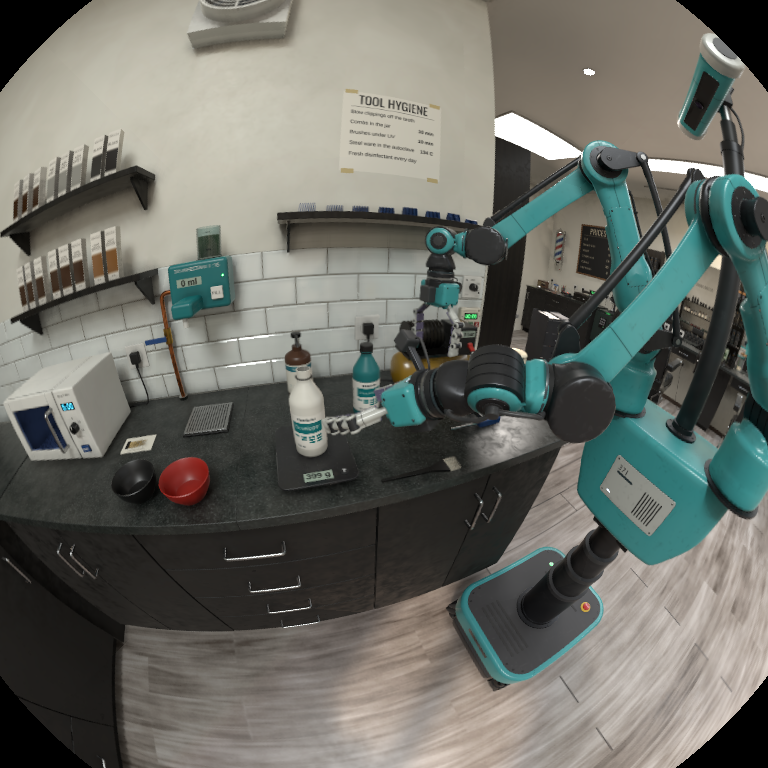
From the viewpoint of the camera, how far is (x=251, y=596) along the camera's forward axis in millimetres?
635

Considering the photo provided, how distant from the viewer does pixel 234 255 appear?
28.40 inches

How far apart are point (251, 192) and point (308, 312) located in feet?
1.39

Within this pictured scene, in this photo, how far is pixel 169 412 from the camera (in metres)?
0.75

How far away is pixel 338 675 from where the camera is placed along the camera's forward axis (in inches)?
27.84

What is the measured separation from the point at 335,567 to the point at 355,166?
115.5 centimetres

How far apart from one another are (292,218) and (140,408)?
79.5 cm

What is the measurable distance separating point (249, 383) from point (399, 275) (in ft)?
2.04

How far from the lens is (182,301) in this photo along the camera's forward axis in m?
0.58

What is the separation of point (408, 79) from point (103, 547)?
5.366 ft

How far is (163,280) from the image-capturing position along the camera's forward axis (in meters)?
0.66

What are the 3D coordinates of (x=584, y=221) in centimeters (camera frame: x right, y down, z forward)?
(341.2, -276.6, 357.5)

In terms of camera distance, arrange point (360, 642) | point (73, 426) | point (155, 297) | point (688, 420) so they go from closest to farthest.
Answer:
1. point (688, 420)
2. point (73, 426)
3. point (155, 297)
4. point (360, 642)

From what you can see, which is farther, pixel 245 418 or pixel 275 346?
pixel 275 346

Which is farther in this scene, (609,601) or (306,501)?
(609,601)

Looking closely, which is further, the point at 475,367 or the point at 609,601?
the point at 609,601

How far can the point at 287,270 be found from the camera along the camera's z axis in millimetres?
798

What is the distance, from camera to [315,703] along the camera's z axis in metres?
0.58

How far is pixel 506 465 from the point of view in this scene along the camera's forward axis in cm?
65.2

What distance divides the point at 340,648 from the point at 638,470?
1199mm

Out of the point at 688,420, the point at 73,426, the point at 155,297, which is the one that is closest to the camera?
the point at 688,420

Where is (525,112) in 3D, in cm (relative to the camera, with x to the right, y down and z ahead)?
(124.1, -238.2, 153.0)

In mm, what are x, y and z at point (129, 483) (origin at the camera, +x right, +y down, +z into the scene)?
(-588, 230, 461)
